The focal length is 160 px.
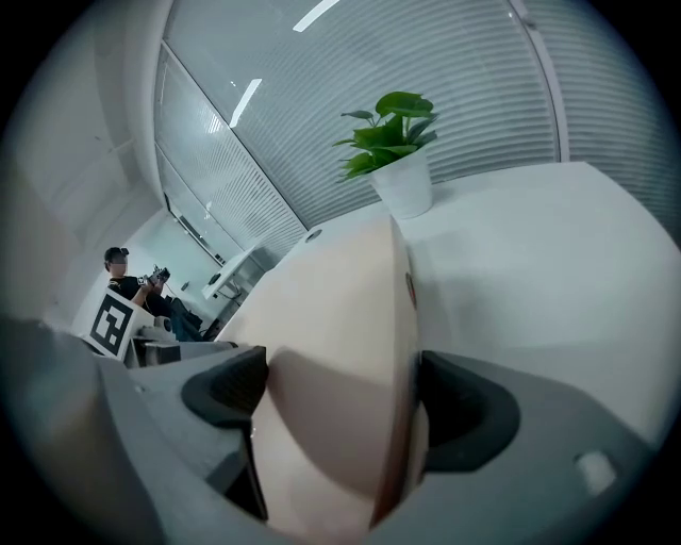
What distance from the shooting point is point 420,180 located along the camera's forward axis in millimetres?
205

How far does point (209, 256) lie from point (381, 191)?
385.7cm

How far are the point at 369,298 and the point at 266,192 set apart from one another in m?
0.960

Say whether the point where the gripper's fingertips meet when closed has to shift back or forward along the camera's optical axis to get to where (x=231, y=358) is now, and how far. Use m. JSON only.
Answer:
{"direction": "back", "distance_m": 0.049}

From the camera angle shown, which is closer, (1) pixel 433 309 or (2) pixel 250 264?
(1) pixel 433 309

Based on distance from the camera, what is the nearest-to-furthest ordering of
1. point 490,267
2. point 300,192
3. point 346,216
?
point 490,267 → point 346,216 → point 300,192

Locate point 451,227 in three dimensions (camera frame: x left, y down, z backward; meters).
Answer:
(-0.147, -0.058, -0.185)

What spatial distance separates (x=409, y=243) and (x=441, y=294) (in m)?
0.099

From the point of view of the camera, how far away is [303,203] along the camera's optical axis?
0.763 m

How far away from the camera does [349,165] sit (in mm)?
225

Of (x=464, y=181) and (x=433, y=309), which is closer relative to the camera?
(x=433, y=309)

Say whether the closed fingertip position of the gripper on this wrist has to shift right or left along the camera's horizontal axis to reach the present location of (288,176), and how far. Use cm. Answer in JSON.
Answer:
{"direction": "left", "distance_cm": 23.6}

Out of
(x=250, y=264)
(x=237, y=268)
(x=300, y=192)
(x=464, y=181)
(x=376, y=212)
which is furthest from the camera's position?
(x=250, y=264)

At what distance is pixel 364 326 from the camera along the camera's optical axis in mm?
98

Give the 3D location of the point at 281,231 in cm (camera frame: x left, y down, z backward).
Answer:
(40.4, -26.8, -103.7)

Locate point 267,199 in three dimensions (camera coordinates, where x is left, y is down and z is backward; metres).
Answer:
(0.431, -0.420, -0.852)

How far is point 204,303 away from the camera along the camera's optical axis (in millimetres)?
2749

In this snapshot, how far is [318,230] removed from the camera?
525 millimetres

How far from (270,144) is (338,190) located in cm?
37.5

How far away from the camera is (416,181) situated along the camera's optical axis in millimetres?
204

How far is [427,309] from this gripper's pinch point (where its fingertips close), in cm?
9.1

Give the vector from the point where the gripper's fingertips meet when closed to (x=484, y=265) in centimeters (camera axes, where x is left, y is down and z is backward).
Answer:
(-14.5, -5.8, -1.7)

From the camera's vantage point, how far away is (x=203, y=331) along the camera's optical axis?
2.687m

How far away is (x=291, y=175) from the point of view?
65.8cm

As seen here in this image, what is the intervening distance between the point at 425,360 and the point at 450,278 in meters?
0.102

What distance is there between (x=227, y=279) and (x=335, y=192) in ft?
3.659

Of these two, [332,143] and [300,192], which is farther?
[300,192]
